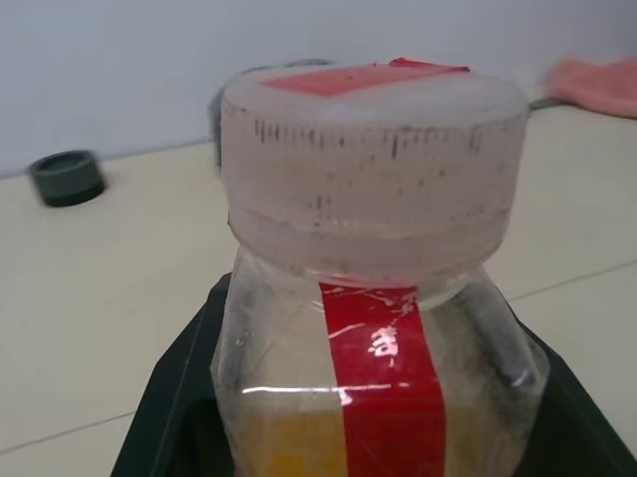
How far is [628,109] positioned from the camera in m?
0.529

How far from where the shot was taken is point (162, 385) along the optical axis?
2.48 inches

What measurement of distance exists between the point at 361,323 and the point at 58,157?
18.21 inches

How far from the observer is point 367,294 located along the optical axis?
61mm

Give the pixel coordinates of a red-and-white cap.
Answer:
[374, 143]

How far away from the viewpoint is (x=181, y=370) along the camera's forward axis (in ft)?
0.211

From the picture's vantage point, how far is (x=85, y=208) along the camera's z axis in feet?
1.316

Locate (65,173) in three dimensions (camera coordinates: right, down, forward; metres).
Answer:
(-0.238, -0.061, 0.394)

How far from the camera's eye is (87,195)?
1.329 ft

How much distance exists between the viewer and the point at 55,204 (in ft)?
1.330

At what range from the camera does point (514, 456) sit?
6.6cm

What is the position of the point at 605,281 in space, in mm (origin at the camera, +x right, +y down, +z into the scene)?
(180, 27, 267)
